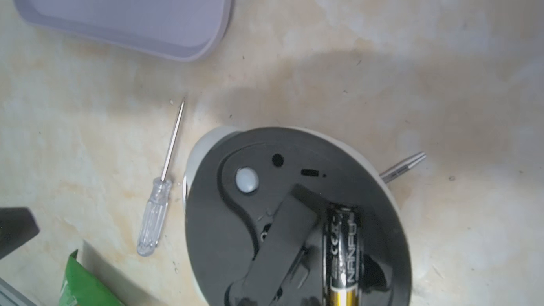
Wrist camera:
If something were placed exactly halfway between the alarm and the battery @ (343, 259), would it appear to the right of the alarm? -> yes
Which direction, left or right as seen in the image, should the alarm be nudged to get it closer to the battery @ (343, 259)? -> right
